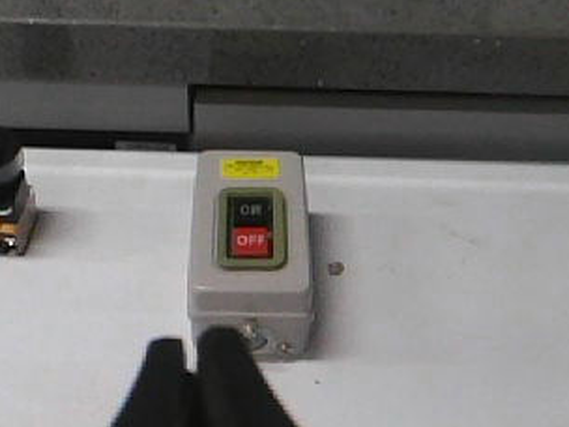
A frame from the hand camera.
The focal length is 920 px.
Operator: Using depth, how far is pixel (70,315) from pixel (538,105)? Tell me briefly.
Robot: Roughly 0.292m.
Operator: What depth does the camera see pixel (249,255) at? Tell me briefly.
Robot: About 0.433m.
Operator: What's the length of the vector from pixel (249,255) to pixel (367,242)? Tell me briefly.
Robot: The distance is about 0.105m.
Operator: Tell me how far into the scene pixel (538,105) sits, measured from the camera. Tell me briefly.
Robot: It's roughly 0.550m from the lens.
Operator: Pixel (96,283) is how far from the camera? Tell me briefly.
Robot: About 0.486m from the camera.
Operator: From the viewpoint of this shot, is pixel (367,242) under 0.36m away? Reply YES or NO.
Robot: NO
